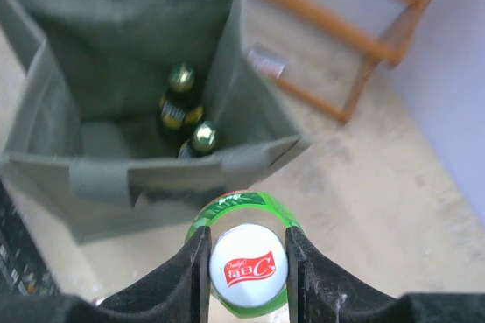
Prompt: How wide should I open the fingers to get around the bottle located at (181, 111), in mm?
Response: Probably around 58 mm.

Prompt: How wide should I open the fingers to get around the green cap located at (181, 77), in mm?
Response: Probably around 28 mm.

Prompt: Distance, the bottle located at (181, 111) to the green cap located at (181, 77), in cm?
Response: Roughly 5.9 cm in a straight line.

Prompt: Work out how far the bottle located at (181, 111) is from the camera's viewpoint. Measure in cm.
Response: Its depth is about 45.2 cm.

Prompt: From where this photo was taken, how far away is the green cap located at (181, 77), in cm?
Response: Around 40.1 cm.

